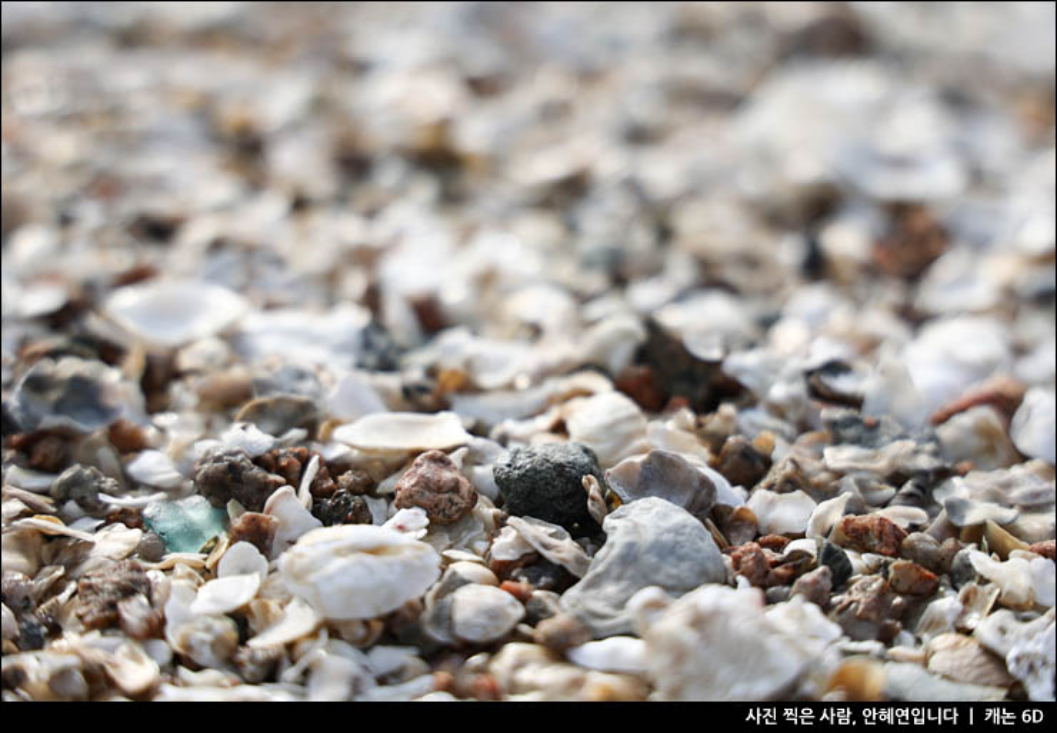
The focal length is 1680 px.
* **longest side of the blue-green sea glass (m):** 0.011
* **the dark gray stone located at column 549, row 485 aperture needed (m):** 0.013
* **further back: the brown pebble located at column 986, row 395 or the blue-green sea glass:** brown pebble
